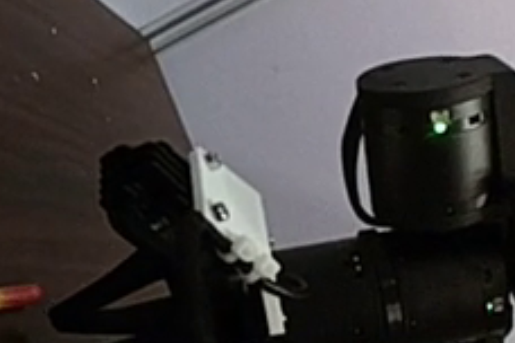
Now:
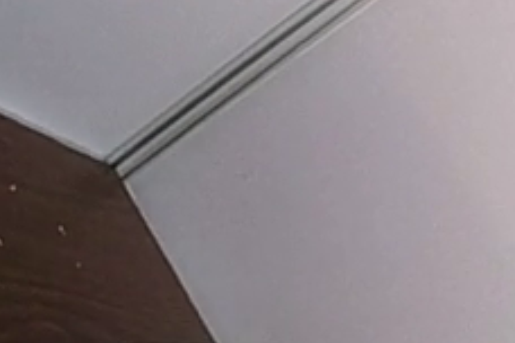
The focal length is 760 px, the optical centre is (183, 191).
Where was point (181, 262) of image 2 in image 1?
[201, 145]
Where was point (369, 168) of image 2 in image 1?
hidden
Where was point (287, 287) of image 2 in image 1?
[305, 186]
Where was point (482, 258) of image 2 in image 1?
hidden
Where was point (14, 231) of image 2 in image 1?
[51, 71]
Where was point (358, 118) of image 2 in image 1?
[400, 30]
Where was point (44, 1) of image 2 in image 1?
out of view
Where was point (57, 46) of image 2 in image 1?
out of view
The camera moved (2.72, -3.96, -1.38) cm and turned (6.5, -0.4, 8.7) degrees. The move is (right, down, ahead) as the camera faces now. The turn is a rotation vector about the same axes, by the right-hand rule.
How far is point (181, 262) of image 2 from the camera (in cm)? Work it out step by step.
In image 1: (201, 145)
Lens distortion: small
Without the rotation = (201, 145) rotated by (-6.5, 0.4, -8.7) degrees = (206, 228)
Parallax in y = 228 - 262 = -34 px
Pixels from centre = 228 - 191 = 37 px
Depth = (focal length * move down - pixels from centre * move ahead) / parallax = (760 * (-3.96) - 37 * (-1.38)) / (-34) = (-3009.6 - (-51.06)) / (-34) = -2958.54 / (-34) = 87.0 cm
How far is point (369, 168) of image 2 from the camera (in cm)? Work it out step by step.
In image 1: hidden, so can't triangulate
Depth by eye ≈ 82.8 cm
